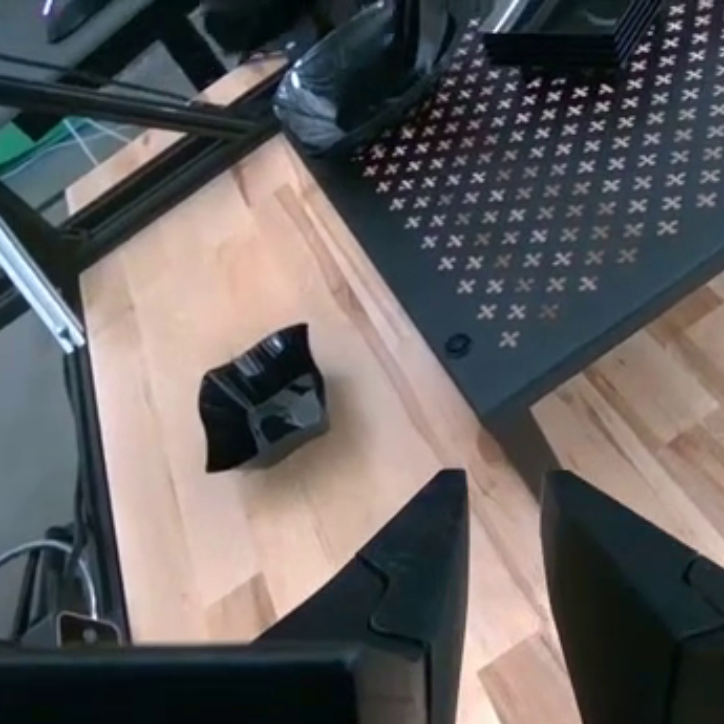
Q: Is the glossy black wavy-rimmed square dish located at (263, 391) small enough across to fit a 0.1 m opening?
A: yes
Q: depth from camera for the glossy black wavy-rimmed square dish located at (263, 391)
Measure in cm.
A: around 44.4 cm
